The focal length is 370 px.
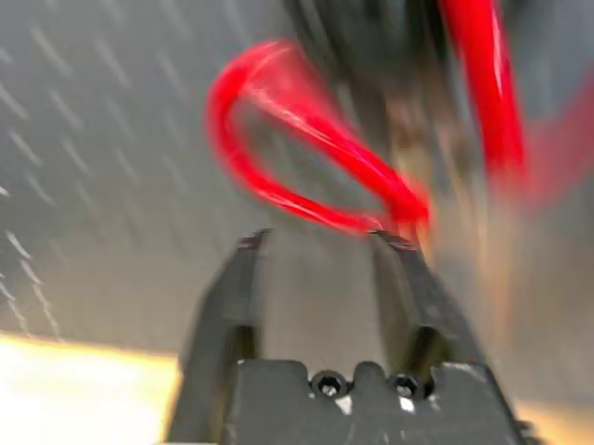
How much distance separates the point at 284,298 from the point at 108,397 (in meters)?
0.153

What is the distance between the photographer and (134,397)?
0.266 meters

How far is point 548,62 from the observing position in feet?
0.446

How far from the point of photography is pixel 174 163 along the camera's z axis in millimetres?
173

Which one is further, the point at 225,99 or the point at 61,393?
the point at 61,393

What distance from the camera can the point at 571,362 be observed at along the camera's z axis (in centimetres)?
26.6

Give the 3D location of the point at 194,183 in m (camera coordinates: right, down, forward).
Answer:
(-0.049, -0.019, 0.179)

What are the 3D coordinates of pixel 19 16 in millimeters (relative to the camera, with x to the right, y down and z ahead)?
(-101, -76, 135)

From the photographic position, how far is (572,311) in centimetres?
23.2

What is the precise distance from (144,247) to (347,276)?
0.119 meters

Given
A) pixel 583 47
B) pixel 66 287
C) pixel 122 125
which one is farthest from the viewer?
pixel 66 287

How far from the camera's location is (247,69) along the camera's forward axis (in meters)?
0.143

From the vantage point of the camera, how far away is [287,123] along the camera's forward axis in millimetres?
153

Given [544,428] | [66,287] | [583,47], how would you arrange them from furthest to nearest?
[544,428]
[66,287]
[583,47]

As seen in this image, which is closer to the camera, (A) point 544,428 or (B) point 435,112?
(B) point 435,112

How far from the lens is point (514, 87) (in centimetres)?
14.0

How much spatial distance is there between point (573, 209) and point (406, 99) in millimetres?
109

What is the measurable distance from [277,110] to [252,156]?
0.027m

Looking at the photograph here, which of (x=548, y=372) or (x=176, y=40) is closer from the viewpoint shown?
(x=176, y=40)

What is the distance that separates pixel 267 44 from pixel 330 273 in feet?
0.426

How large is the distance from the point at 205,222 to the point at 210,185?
0.024 m

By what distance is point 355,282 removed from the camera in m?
0.220

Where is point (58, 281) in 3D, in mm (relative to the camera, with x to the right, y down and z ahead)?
(-152, 38, 235)
